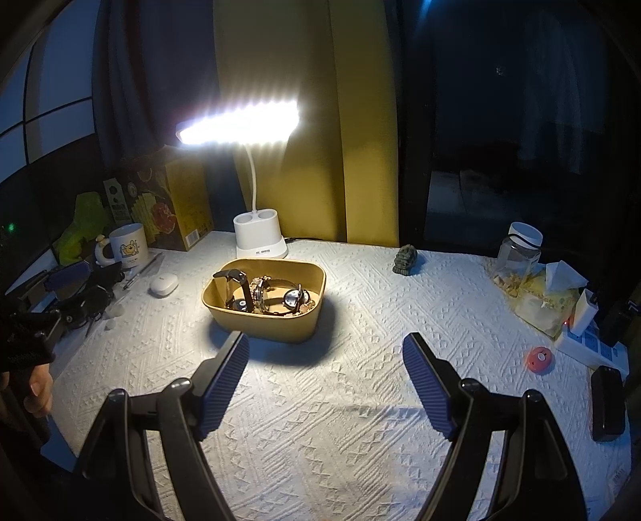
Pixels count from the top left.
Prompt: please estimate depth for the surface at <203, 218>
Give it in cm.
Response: The camera is 55.2 centimetres from the surface at <203, 218>.

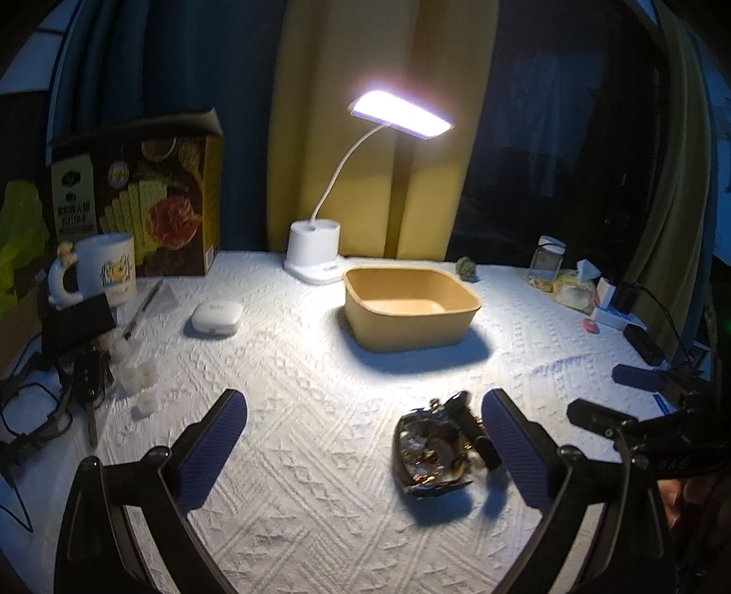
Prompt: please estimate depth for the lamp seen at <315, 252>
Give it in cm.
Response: The camera is 45.1 centimetres from the lamp seen at <315, 252>.

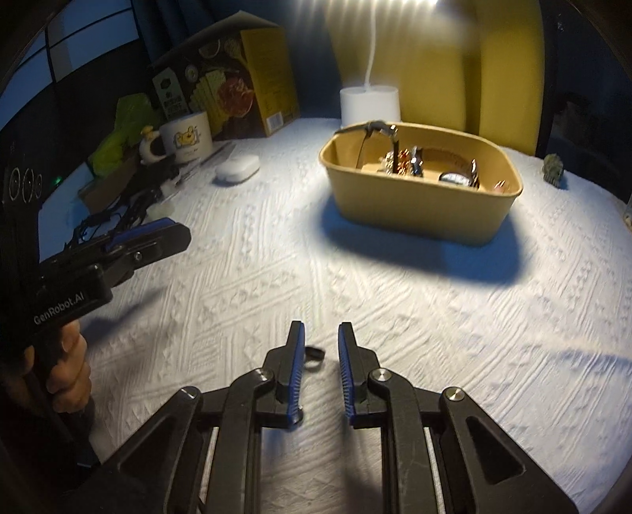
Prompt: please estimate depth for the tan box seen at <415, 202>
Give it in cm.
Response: The camera is 15.5 centimetres from the tan box seen at <415, 202>.

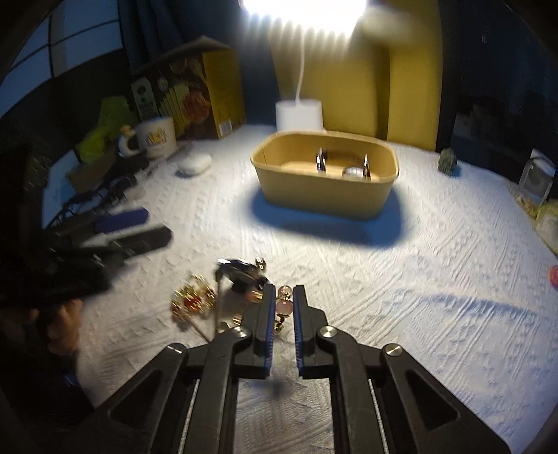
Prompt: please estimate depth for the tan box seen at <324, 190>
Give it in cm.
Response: The camera is 20.6 centimetres from the tan box seen at <324, 190>.

